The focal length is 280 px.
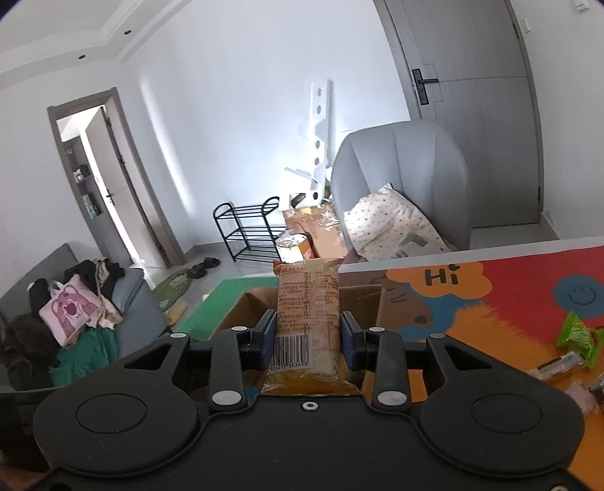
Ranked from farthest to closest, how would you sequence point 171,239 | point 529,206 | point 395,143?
point 171,239 > point 529,206 > point 395,143

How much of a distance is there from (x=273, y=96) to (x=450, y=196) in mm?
1495

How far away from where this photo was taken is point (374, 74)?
4.812ft

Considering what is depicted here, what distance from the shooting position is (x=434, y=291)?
362 mm

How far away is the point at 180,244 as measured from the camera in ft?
9.127

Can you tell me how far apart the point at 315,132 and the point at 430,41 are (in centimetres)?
96.4

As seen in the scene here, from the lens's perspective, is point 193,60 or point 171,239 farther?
point 171,239

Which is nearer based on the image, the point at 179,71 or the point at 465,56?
the point at 465,56

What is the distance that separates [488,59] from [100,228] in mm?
4403

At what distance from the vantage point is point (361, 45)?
1390 mm

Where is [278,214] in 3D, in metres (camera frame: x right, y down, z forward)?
(-0.233, -0.247, 1.994)

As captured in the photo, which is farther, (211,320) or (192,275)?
(192,275)

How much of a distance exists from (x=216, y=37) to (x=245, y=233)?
1720mm

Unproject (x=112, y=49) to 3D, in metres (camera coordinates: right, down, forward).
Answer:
(-1.886, -1.900, 1.650)

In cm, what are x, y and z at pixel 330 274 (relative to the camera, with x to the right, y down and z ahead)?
(1.1, 1.3, 14.8)

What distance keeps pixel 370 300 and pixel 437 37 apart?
5.738 feet

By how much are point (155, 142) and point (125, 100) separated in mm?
640

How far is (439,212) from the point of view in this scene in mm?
856

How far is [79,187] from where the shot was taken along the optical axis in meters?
2.784

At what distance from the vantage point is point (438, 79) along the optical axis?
1.338m

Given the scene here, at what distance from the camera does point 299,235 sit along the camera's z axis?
1.837 m

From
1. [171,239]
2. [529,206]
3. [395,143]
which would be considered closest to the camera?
[395,143]

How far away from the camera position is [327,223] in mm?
1775
